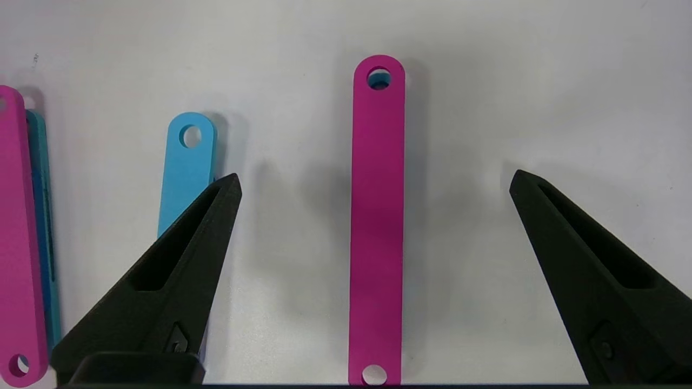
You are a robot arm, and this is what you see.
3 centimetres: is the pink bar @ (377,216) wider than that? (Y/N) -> N
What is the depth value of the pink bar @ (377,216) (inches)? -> Somewhere near 5.2 inches.
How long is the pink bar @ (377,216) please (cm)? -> I make the pink bar @ (377,216) about 11.7 centimetres.
